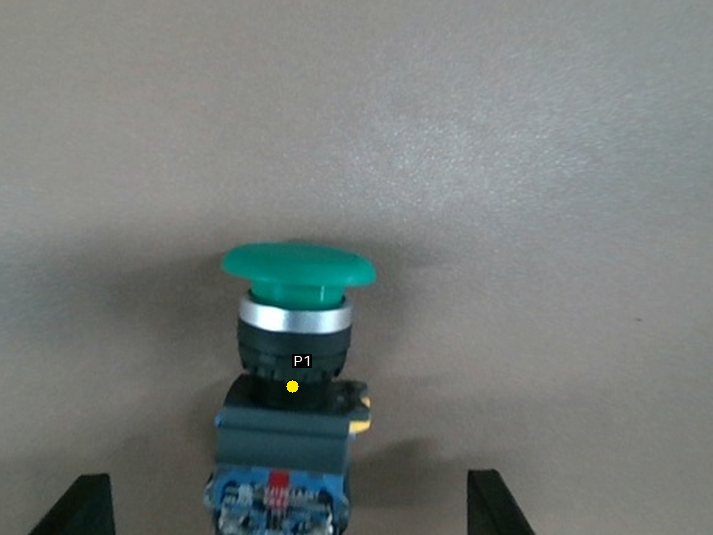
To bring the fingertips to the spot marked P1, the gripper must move 0.001m right, 0.029m up and 0.007m back.
